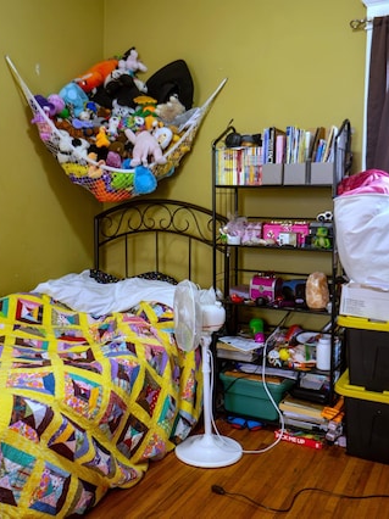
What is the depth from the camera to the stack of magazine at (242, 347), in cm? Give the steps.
Edge pixels: (216, 345), (261, 351)
True size parallel to the image plane ~ 24.6 cm
Size in the image = sqrt((261 - 216)**2 + (351 - 345)**2) = 45 px
Focal length ~ 500 px
Distance = focal length * true size / size in the image = 500 * 24.6 / 45 = 273.3 cm
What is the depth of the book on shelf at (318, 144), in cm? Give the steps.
Edge pixels: (324, 127), (312, 161)
True size parallel to the image plane ~ 18.4 cm
Size in the image = sqrt((324 - 312)**2 + (161 - 127)**2) = 36 px
Distance = focal length * true size / size in the image = 500 * 18.4 / 36 = 255.6 cm
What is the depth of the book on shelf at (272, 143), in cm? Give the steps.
Edge pixels: (273, 126), (273, 163)
True size parallel to the image plane ~ 19.3 cm
Size in the image = 163 - 126 = 37 px
Distance = focal length * true size / size in the image = 500 * 19.3 / 37 = 260.8 cm
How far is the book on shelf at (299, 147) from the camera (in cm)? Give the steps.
Edge pixels: (295, 126), (295, 163)
True size parallel to the image plane ~ 18.6 cm
Size in the image = 163 - 126 = 37 px
Distance = focal length * true size / size in the image = 500 * 18.6 / 37 = 251.4 cm
